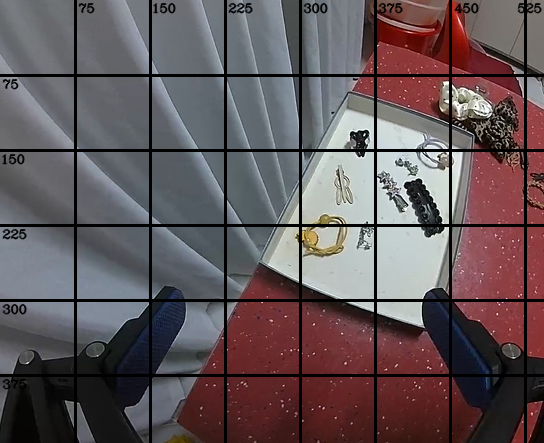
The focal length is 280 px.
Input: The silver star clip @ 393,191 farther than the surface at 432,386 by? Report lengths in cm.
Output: 9.8 centimetres
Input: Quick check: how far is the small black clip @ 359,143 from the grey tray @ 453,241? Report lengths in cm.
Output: 18.5 centimetres
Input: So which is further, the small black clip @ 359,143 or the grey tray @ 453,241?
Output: the small black clip
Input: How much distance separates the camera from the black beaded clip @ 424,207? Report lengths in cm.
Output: 32.8 centimetres
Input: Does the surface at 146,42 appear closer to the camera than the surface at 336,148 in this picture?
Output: yes
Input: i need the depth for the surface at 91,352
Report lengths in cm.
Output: 7.0 centimetres
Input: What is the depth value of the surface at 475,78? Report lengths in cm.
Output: 42.1 centimetres
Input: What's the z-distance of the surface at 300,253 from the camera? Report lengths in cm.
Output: 34.4 centimetres
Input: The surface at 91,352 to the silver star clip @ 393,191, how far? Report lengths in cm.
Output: 36.3 centimetres
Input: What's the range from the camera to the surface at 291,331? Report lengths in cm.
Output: 31.3 centimetres
